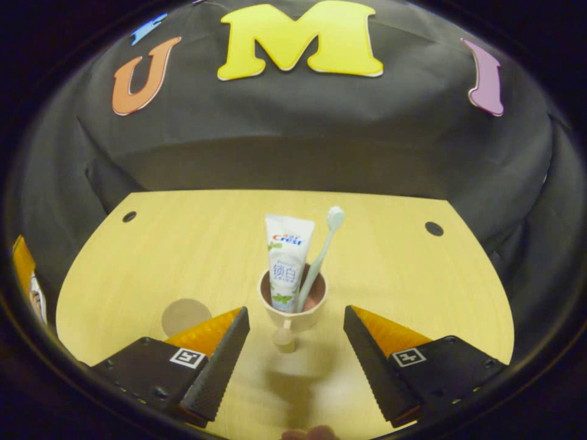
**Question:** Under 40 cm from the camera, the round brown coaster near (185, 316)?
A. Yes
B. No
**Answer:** A

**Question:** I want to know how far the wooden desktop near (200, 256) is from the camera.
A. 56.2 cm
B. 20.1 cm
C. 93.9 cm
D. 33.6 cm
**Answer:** D

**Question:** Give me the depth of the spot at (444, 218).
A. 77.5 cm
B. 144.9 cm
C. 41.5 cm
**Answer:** C

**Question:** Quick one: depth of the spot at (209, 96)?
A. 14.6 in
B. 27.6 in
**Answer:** A

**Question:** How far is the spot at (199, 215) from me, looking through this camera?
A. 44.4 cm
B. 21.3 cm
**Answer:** A

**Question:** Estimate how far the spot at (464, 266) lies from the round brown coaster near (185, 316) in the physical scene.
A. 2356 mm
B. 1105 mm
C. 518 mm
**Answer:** C

